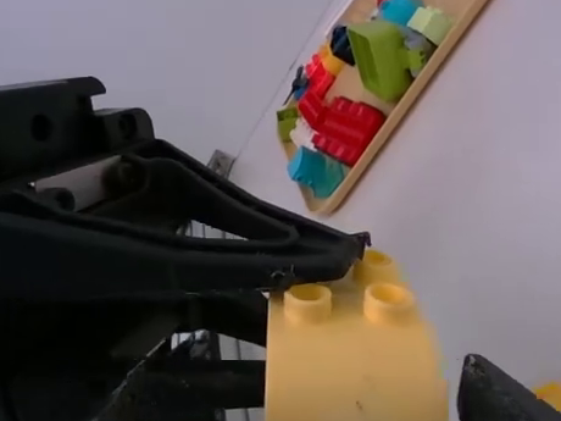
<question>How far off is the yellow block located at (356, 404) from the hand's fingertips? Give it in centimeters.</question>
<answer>1.7</answer>
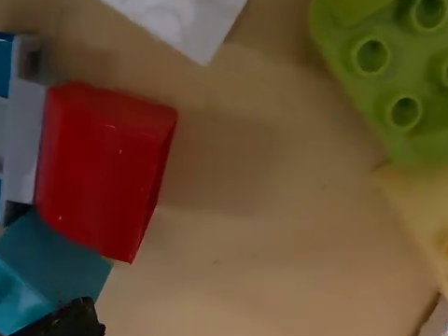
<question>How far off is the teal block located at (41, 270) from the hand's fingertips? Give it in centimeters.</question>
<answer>6.2</answer>
